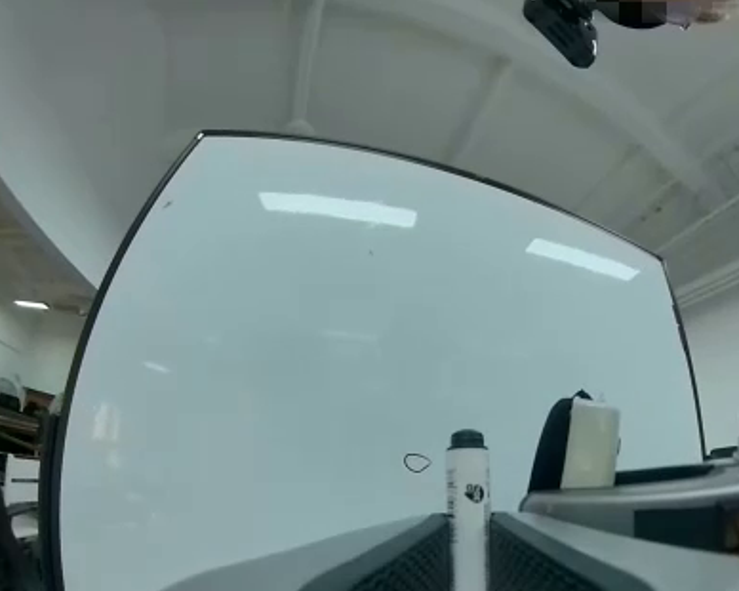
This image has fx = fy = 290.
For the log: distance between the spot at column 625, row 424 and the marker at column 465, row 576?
About 0.530 metres
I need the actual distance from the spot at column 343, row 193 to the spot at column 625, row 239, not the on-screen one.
About 0.729 metres
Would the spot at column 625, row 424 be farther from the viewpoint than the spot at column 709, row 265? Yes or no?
No
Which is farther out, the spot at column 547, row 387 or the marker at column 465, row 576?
The spot at column 547, row 387
